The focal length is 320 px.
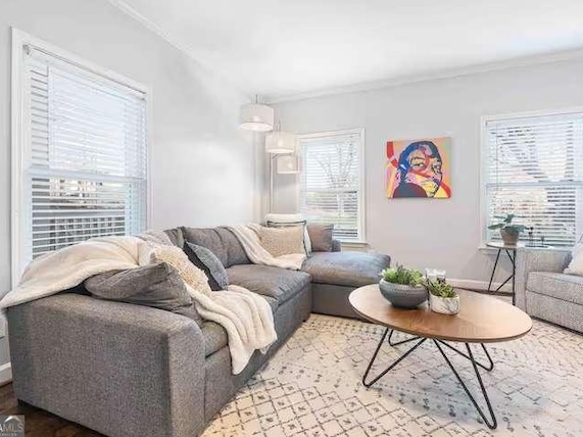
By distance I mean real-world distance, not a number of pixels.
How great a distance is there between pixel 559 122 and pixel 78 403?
473 centimetres

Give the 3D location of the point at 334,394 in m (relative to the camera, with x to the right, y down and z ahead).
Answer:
(0.23, 0.97, 1.76)

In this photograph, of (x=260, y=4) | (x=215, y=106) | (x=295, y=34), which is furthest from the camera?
(x=215, y=106)

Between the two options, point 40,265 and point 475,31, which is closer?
point 40,265

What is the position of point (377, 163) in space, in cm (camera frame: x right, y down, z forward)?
(111, -71, 418)

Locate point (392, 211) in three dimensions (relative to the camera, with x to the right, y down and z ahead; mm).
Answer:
(1292, -86, 4122)

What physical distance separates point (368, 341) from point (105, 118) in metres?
2.63

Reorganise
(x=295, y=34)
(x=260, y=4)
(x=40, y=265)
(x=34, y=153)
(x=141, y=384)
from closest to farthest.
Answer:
(x=141, y=384) → (x=40, y=265) → (x=34, y=153) → (x=260, y=4) → (x=295, y=34)

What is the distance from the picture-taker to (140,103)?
2.72 m

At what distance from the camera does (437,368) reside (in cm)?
205

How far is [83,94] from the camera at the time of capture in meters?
2.25

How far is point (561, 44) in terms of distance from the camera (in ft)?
10.6

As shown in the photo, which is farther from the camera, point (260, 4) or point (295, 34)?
point (295, 34)

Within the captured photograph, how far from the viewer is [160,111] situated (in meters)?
2.91

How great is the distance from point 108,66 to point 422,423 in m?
3.06

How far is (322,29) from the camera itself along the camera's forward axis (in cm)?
287

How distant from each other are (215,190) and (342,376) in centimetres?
251

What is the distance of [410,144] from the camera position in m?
3.99

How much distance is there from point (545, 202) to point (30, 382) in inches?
183

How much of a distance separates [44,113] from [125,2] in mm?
1121

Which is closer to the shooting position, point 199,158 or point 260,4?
point 260,4

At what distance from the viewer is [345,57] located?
11.3 feet

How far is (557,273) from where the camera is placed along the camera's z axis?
112 inches
